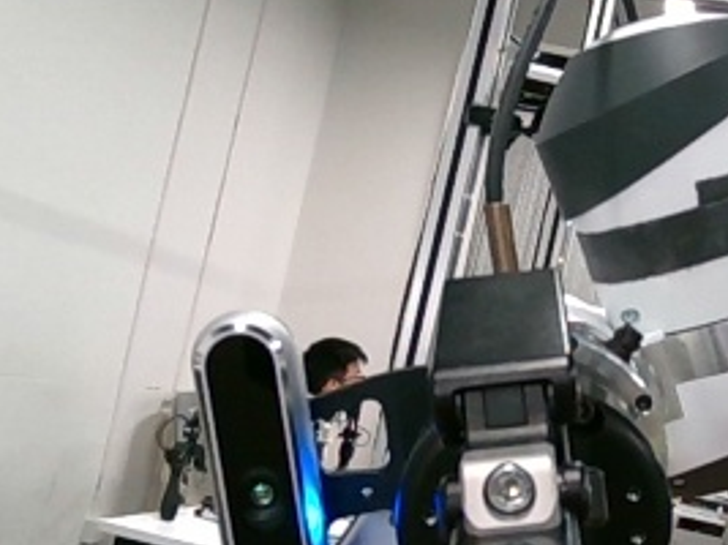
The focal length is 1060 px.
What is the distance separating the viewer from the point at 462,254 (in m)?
1.277

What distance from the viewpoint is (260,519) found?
256mm

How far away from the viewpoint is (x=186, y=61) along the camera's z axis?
12.174 ft

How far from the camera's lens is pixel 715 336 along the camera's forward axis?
0.371 m

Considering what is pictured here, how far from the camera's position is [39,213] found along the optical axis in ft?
10.508

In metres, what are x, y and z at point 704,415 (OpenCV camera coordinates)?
(0.125, 0.052, 0.373)

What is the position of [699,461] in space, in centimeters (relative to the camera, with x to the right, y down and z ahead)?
(12.4, 7.0, 37.5)

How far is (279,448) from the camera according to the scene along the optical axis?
25.5 centimetres

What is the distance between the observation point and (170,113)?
144.82 inches

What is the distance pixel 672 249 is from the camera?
378mm

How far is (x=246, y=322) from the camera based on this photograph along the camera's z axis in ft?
0.835
